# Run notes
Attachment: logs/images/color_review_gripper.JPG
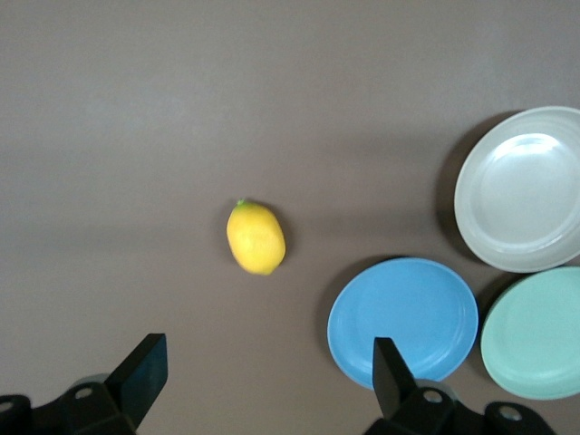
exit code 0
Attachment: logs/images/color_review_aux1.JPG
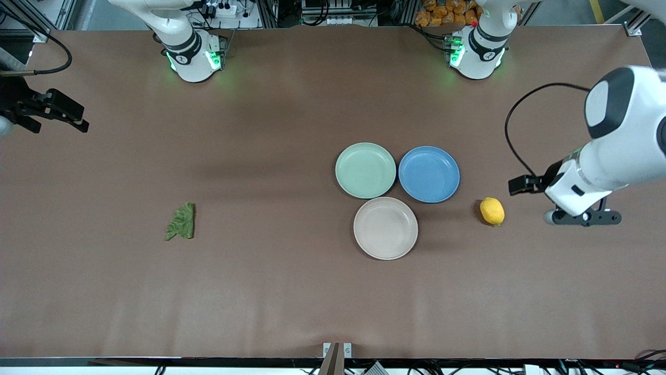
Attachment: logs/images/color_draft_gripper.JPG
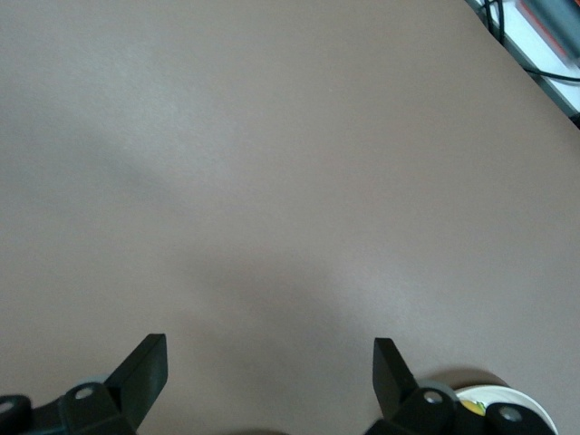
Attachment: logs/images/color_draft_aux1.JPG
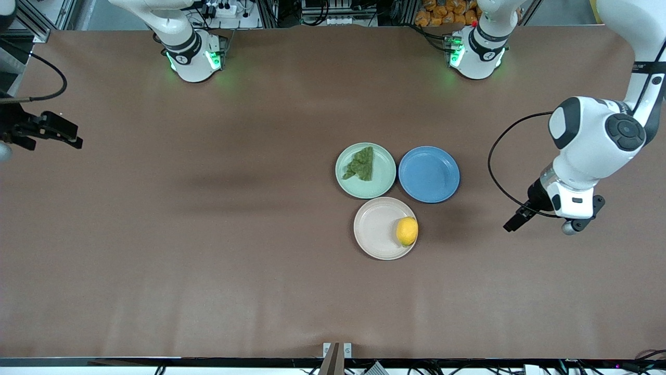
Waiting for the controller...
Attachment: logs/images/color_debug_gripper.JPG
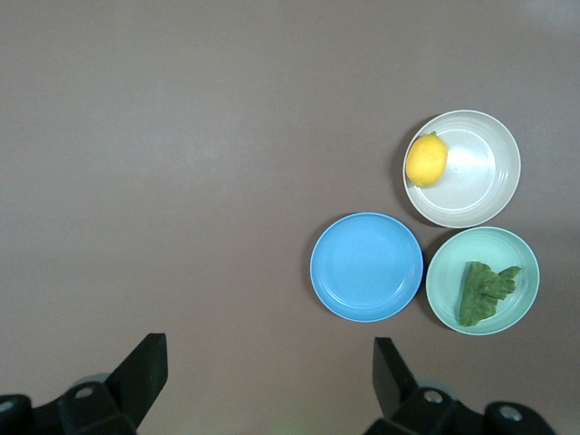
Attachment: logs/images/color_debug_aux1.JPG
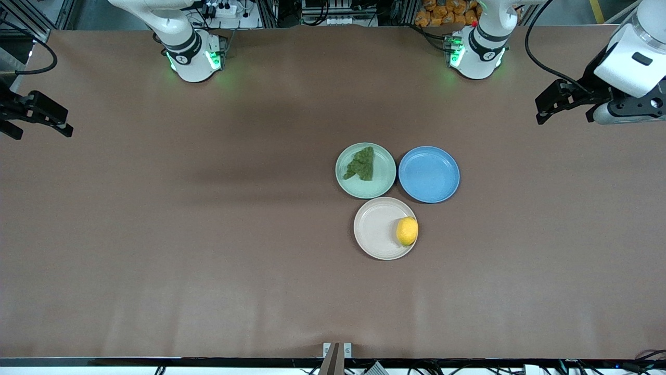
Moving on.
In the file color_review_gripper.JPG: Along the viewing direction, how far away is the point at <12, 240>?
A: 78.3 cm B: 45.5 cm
B
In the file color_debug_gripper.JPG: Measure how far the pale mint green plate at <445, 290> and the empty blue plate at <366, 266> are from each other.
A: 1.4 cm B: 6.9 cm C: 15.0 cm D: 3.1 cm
C
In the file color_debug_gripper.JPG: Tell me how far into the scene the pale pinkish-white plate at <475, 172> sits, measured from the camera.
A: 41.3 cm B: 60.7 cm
B
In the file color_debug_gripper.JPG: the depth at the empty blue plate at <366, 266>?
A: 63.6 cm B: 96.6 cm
A
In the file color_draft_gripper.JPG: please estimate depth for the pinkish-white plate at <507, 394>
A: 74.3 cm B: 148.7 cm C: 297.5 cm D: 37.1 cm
D
